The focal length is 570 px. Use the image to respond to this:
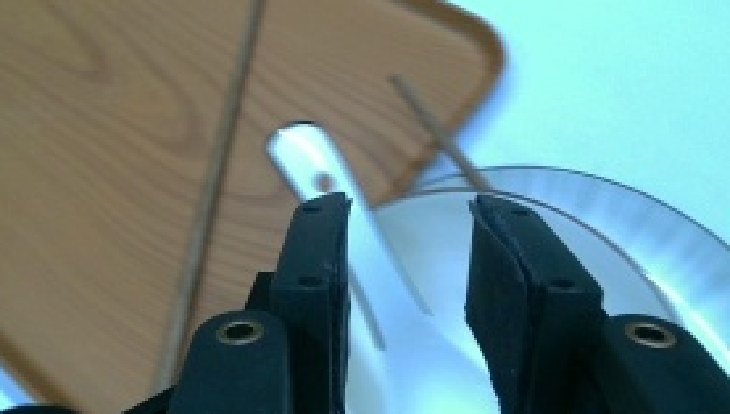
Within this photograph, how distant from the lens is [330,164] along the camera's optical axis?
0.539 ft

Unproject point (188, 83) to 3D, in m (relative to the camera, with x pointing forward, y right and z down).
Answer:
(0.291, -0.090, -0.063)

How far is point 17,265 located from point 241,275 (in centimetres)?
9.6

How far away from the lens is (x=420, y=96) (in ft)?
0.944

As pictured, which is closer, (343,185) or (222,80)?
(343,185)

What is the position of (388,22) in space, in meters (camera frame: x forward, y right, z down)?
(0.315, 0.013, -0.101)

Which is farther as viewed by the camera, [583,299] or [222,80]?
[222,80]

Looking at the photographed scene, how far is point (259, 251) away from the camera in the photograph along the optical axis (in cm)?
24.2

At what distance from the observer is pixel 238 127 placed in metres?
0.277

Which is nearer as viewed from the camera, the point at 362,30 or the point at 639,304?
the point at 639,304

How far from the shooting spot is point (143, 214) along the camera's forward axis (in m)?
0.252

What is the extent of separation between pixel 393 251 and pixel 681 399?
0.113 metres

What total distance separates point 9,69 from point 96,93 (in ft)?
0.172

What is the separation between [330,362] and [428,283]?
0.102 m

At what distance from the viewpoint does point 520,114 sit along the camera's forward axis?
0.285 meters

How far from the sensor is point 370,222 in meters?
0.166

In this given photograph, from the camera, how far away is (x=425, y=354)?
0.171 metres

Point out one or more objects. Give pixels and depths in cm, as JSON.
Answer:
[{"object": "tray", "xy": [1, 104], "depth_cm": 28.5}, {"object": "bowl", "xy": [697, 288], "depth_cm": 21.4}, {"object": "chopstick", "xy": [225, 154], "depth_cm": 26.9}]
